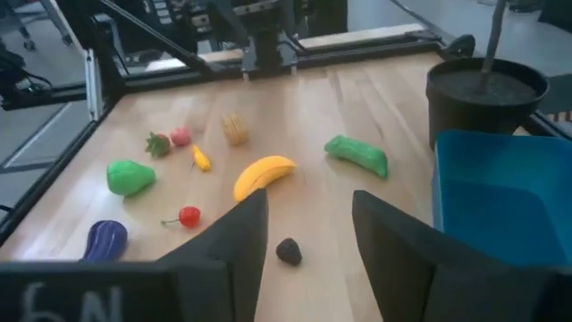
How far apart sideways are the gripper tips and the small black berry at pixel column 289, row 253, and in what direction?
left 0.3 in
Where does the small black berry at pixel column 289, row 253 lie vertically with respect to the gripper's line of approach, according to the wrist camera?
a: down 5.3 in b: up 5.3 in
a
Checking: how far is the small black berry at pixel column 289, row 253 from my camera right now?
a: 2.8 in b: 1.4 in c: 5.7 in d: 11.5 in
d
